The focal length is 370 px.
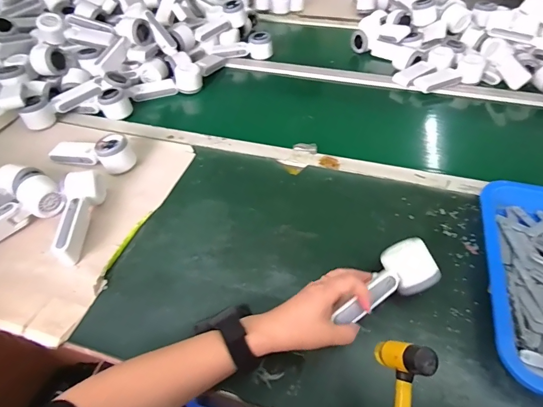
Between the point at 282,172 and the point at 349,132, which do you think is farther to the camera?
the point at 349,132

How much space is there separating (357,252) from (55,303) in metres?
0.422

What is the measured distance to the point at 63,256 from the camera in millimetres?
522

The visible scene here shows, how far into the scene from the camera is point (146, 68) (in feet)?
2.852

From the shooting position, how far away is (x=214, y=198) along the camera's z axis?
61.4cm

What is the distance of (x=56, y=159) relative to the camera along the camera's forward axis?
0.680 meters

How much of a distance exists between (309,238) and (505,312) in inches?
10.28

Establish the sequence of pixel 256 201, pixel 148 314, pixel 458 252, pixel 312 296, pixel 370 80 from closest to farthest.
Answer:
1. pixel 312 296
2. pixel 148 314
3. pixel 458 252
4. pixel 256 201
5. pixel 370 80

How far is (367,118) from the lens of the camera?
0.924 metres

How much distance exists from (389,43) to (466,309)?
0.739m

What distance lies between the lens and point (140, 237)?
56.4 centimetres

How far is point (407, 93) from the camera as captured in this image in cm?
88.4

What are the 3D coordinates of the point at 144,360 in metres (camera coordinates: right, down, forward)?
(-0.124, 0.154, 0.359)

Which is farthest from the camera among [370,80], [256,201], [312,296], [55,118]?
[370,80]

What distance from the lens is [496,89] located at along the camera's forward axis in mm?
842

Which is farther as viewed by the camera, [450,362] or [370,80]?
[370,80]

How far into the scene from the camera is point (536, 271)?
0.476m

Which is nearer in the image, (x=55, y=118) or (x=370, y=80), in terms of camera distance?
(x=55, y=118)

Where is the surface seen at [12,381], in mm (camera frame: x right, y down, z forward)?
(-510, 350, 717)

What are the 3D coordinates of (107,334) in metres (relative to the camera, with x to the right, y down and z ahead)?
(-0.208, 0.166, 0.463)

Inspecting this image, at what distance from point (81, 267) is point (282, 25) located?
1.014 meters

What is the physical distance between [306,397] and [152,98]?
723 mm

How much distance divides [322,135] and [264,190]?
0.377 m
